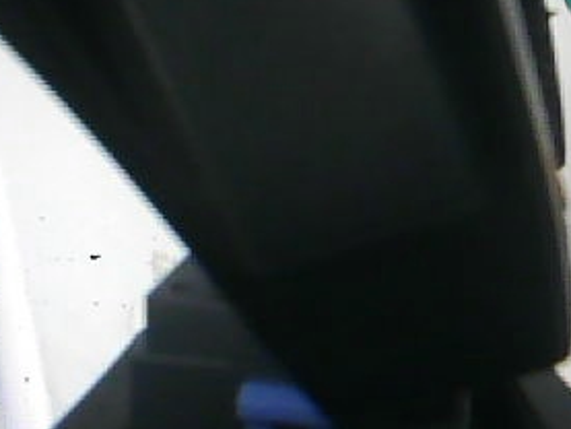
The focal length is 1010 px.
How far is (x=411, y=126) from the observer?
0.062 meters

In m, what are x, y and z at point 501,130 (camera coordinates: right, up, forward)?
(0.014, 0.005, 0.063)

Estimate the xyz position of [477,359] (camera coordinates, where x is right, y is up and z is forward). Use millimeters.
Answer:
(14, -11, 76)

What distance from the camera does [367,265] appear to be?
6.8cm

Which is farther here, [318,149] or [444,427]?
[444,427]

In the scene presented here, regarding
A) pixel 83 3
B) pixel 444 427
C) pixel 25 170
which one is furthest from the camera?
pixel 25 170

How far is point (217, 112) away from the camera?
0.204 feet

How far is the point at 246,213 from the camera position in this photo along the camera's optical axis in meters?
0.066

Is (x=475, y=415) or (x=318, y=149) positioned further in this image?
(x=475, y=415)

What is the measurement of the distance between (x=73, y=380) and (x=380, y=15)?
0.919 feet

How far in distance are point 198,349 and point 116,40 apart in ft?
0.121

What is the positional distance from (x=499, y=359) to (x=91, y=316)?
26.5cm

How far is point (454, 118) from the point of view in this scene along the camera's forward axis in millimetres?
62

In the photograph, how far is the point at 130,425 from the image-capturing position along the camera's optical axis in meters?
0.091

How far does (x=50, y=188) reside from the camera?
33.8 centimetres

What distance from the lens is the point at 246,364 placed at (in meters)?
0.088

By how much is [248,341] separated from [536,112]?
35 mm

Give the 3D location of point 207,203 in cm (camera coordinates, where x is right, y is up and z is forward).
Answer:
(-0.5, 0.1, 6.6)

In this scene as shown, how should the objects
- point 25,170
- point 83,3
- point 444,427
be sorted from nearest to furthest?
point 83,3
point 444,427
point 25,170

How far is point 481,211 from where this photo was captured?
2.60 inches

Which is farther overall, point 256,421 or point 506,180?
point 256,421
